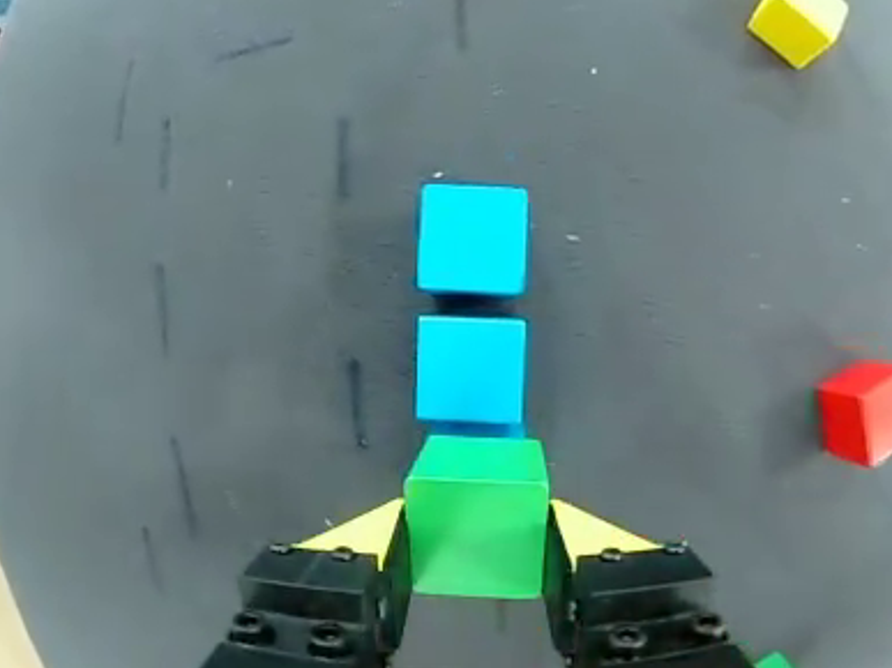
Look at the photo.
If the arm was aimed at the yellow cube at pixel (800, 14) but stopped at the blue cube at pixel (471, 226), on which side of its target did it miss, left or right? Return JSON.
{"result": "left"}
In the picture, is moving to the yellow cube at pixel (800, 14) from the centre a move away from or towards the right edge? Return JSON.
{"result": "towards"}
